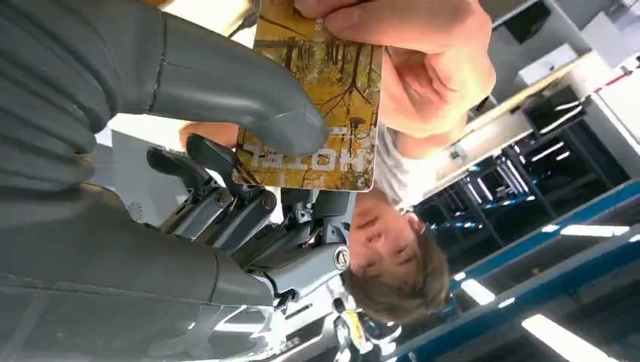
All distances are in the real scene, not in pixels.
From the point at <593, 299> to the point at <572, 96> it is 6.4 ft.
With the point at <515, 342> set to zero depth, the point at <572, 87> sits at -2.1 ft.
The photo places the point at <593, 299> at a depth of 9.9 ft.
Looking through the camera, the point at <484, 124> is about 8.4 ft away.
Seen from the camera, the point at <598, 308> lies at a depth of 9.6 ft.
